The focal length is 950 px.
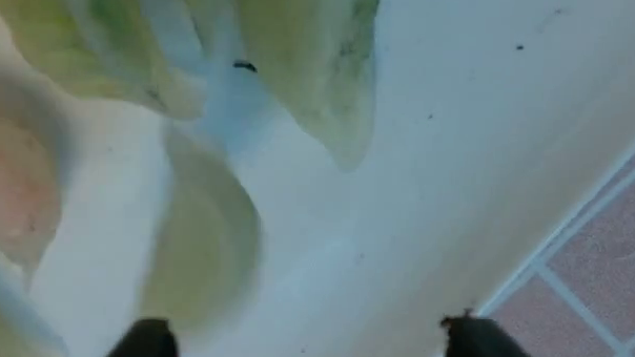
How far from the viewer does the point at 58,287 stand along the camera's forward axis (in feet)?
0.635

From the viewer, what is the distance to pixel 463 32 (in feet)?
0.662

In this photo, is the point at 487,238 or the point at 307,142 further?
the point at 487,238

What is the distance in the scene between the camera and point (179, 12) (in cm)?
17.0

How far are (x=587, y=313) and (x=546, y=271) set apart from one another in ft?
0.065

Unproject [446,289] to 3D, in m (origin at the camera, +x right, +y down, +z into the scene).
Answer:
(0.030, 0.026, 0.223)

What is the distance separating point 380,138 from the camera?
20.6 cm

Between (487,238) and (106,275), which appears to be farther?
(487,238)

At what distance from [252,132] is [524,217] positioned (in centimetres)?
6.8

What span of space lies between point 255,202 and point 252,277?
0.018 m

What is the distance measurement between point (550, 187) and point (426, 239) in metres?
0.030

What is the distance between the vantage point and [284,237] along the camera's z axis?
0.208m

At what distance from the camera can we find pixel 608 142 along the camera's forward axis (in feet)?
0.696

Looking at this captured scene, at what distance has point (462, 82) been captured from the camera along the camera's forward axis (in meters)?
0.207

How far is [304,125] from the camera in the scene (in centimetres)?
18.8

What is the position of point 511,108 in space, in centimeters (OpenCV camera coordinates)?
(4.3, -1.6, 21.3)

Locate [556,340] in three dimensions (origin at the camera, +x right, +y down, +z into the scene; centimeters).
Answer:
(6.3, 4.3, 25.2)

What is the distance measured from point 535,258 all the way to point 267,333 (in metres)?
0.072

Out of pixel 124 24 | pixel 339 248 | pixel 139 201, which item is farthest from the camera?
pixel 339 248

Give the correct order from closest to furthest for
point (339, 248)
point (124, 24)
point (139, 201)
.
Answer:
point (124, 24) → point (139, 201) → point (339, 248)

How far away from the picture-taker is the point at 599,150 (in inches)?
8.39

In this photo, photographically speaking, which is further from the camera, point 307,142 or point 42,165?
point 307,142
